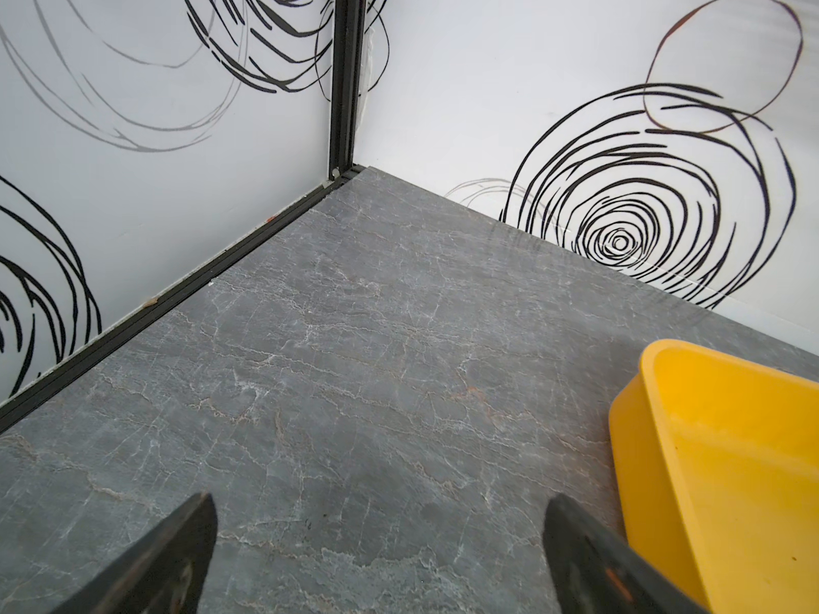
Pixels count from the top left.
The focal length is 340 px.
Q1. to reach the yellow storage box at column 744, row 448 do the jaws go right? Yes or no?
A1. Yes

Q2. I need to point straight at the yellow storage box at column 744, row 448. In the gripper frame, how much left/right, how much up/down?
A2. 12.2 in to the right, then 5.6 in down

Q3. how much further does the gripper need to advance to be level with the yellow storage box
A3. 5.8 in

